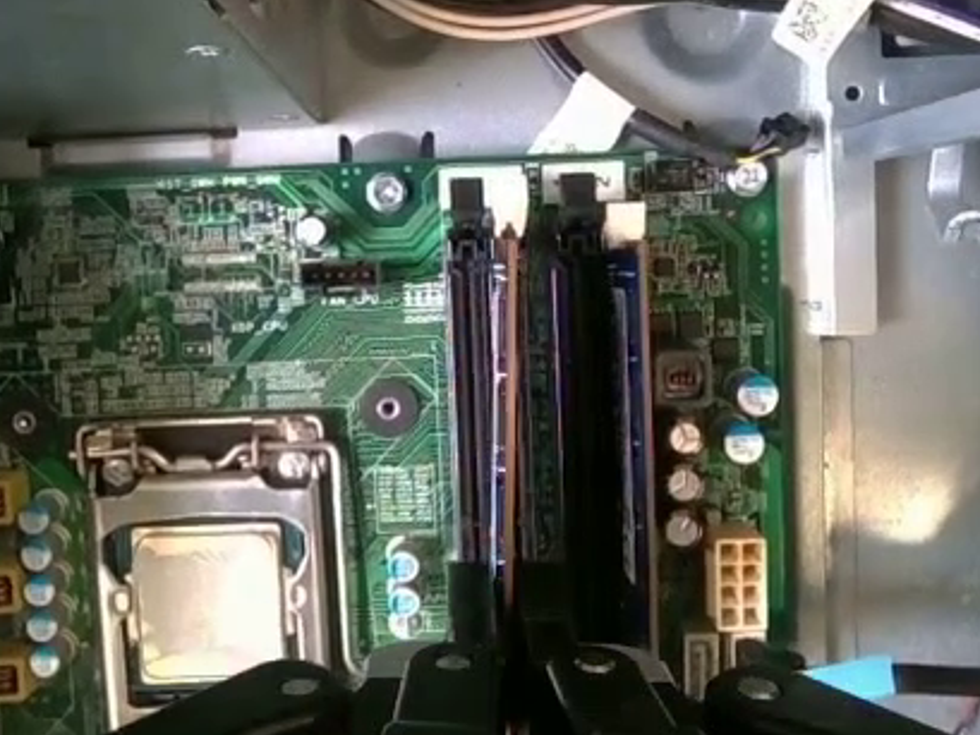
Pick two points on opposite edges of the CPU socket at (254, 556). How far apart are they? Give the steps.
Physical span: about 4.9 cm
Endpoints: (100, 576), (340, 546)
Span in pixels = sqrt((340 - 100)^2 + (576 - 546)^2) = 242 px
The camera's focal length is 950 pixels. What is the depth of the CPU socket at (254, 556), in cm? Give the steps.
Distance from the camera = focal length * physical span / span in pixels = 950 * 4.9 / 242 = 19.2 cm
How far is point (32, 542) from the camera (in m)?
0.191
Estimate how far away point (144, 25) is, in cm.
10.9
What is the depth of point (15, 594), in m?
0.189
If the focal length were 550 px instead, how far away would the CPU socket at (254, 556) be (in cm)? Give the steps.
Distance from the camera = focal length * physical span / span in pixels = 550 * 4.9 / 242 = 11.1 cm
